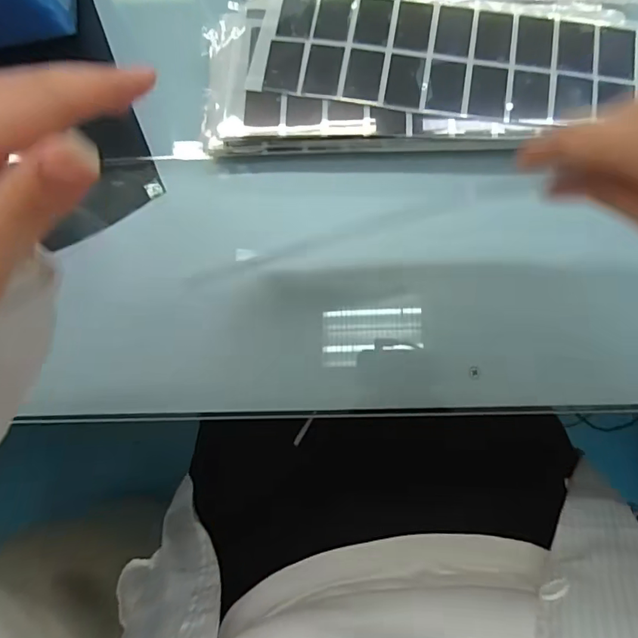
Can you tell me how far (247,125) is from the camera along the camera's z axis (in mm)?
307

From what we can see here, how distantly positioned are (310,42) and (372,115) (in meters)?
0.073

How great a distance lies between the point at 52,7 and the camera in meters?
0.325

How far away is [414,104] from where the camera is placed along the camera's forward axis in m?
0.294

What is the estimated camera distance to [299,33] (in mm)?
308

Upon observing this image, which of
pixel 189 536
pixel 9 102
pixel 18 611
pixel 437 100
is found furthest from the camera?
pixel 18 611

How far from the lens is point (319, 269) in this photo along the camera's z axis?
341mm

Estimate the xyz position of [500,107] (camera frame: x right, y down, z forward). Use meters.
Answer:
(0.124, -0.145, 0.287)

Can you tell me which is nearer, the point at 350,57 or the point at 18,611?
the point at 350,57

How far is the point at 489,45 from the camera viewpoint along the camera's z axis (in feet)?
0.955

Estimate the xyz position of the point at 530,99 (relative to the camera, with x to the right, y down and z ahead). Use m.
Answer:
(0.144, -0.151, 0.284)

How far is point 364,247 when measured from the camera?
342 millimetres

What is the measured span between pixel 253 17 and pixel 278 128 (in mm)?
91

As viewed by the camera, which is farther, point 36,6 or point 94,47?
point 94,47

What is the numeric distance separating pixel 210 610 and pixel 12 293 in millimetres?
237

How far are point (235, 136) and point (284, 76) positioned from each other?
0.055m

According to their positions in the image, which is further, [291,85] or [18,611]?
[18,611]

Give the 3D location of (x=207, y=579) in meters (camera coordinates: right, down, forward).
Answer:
(-0.075, 0.177, 0.368)

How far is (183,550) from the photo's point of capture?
416 millimetres

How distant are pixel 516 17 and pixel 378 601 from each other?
0.394 m

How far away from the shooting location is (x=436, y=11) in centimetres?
29.7

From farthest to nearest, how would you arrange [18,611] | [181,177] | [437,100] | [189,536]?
[18,611]
[189,536]
[181,177]
[437,100]

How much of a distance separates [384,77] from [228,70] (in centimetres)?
11.1
